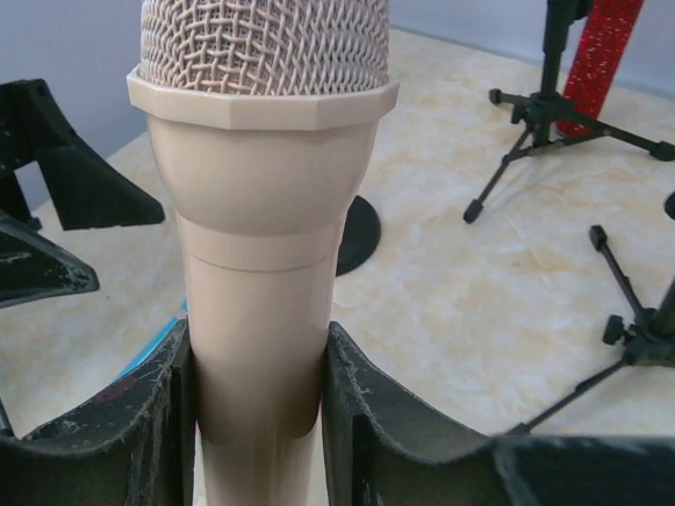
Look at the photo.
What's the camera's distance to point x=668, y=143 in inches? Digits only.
19.6
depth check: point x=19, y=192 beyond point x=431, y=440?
yes
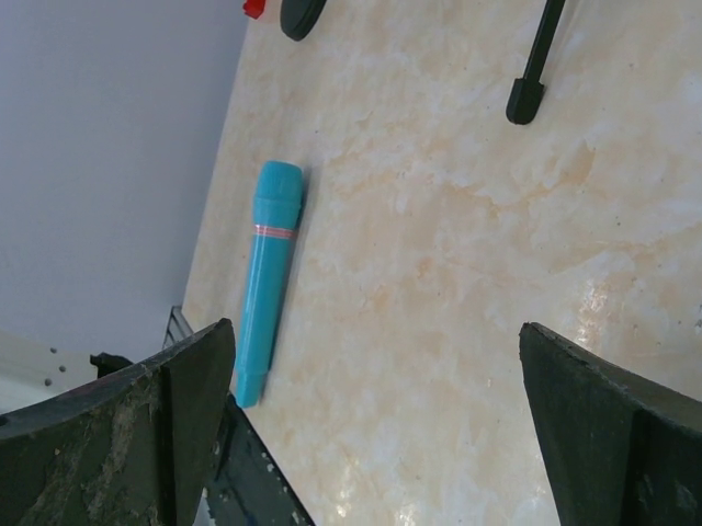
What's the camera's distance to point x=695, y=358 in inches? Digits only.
6.2
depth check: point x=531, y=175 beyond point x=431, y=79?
no
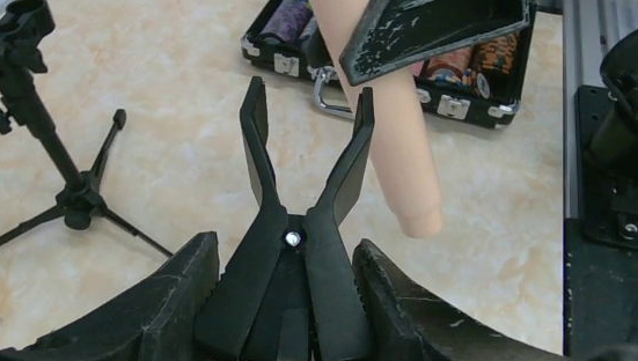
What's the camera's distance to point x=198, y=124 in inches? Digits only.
20.8
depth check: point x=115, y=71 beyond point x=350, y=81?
yes
